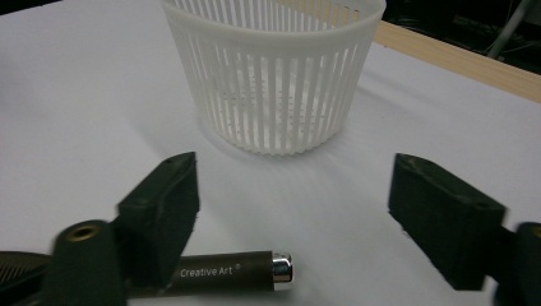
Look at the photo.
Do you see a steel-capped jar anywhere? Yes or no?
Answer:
No.
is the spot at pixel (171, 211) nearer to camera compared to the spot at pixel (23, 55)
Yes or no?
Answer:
Yes.
